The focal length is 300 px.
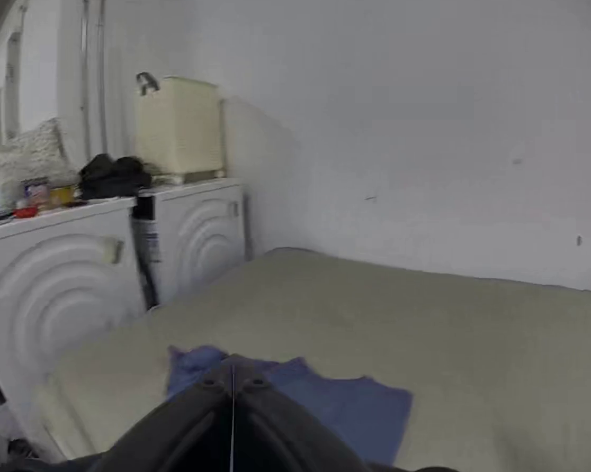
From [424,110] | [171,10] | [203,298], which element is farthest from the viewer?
[171,10]

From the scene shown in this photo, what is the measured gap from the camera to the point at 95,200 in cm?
80.5

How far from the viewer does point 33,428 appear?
49.3 centimetres

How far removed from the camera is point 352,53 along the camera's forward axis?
3.825 ft

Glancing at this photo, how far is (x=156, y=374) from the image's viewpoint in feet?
1.792

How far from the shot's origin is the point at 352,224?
1355 mm

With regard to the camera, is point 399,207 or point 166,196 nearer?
point 166,196

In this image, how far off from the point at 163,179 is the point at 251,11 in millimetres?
1011

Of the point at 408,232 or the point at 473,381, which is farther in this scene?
the point at 408,232

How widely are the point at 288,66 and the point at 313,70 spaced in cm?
13.1

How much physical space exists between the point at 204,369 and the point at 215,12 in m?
1.770

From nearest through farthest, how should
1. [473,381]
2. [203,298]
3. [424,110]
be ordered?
[473,381] < [203,298] < [424,110]

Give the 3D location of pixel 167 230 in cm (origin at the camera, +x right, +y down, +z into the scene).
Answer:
(-44.0, -1.8, 97.4)

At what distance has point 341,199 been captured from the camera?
4.436 ft

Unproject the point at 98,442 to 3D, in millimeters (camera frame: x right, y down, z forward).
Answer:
(-320, 364, 356)

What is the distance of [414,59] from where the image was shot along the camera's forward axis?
106.8 cm

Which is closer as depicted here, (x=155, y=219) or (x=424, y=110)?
(x=155, y=219)

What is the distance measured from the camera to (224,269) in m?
1.313

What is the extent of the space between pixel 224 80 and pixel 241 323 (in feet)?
4.252

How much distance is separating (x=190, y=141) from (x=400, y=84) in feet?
3.112

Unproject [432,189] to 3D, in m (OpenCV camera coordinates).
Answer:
(0.573, -0.191, 1.174)

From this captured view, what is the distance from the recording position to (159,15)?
1.519 meters

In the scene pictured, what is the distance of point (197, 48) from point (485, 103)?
1518mm
